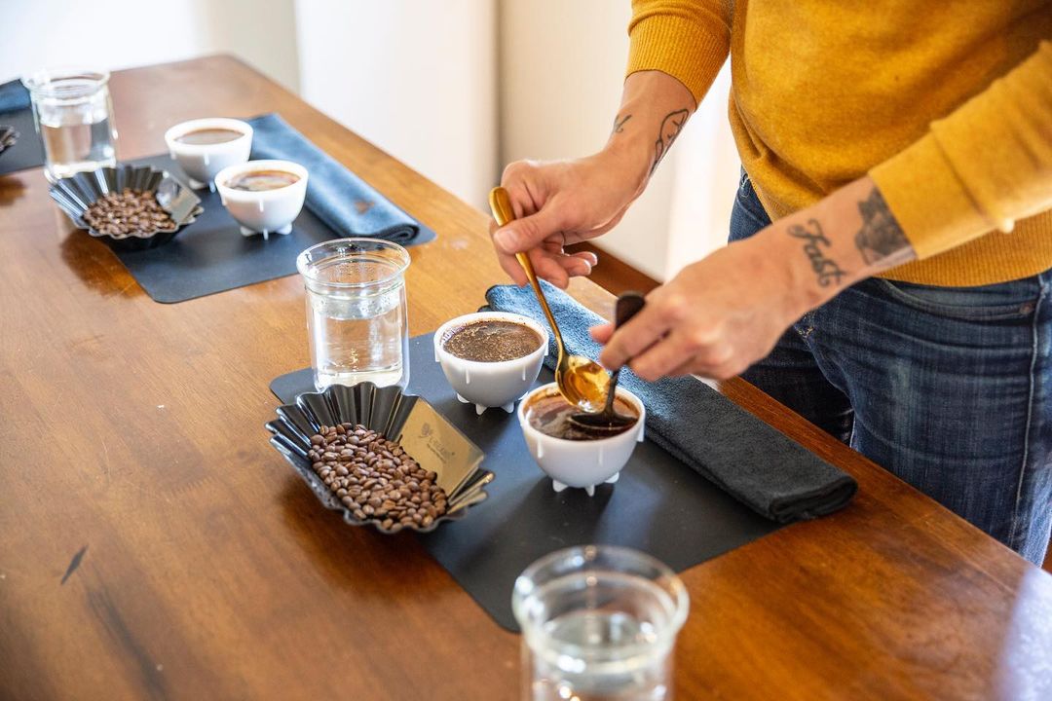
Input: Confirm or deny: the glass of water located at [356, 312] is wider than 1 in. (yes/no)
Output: Yes
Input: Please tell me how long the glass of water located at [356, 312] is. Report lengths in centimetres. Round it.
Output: Roughly 11 cm.
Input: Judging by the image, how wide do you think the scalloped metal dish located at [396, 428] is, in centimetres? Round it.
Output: I'd put it at 10 cm.
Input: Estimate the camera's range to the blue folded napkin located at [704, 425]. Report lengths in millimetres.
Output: That's 1316 mm.
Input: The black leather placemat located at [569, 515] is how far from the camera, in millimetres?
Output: Maybe 1233 mm.
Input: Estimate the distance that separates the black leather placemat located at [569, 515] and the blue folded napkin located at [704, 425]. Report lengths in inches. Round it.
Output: That's roughly 6 in.
